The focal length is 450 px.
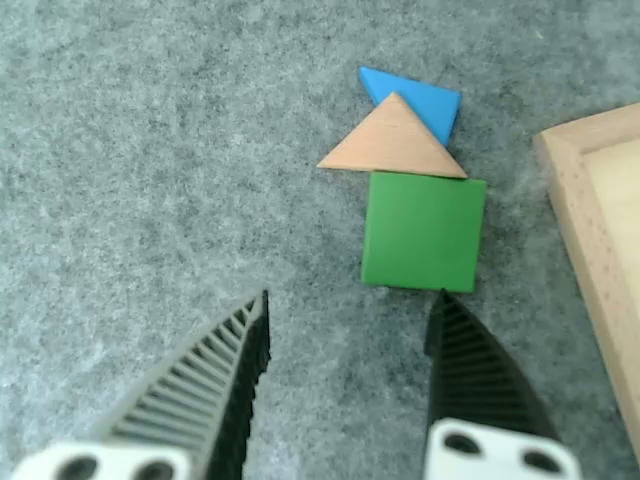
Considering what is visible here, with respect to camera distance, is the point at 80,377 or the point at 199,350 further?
the point at 80,377

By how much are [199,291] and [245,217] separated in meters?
0.027

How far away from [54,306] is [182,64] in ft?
0.291

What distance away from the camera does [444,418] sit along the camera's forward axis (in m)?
0.081

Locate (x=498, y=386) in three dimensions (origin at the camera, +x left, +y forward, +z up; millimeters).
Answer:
(-35, 88, -28)

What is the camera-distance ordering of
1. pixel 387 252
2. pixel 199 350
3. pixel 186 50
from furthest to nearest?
pixel 186 50 → pixel 387 252 → pixel 199 350

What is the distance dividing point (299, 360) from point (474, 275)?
0.058 metres

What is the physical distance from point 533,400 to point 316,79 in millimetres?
109

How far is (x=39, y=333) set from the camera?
0.479ft

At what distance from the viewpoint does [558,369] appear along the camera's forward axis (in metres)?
0.133

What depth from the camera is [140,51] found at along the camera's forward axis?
15.0cm

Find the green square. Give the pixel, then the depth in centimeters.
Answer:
(424, 232), 12.6 centimeters

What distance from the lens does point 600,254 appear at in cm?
12.7

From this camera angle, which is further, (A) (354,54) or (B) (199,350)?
(A) (354,54)

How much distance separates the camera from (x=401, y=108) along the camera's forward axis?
0.411 ft

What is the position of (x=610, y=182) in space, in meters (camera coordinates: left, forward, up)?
(-0.086, 0.133, 0.018)

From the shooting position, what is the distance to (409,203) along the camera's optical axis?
126 mm

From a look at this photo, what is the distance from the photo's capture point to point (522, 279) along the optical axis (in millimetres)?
135
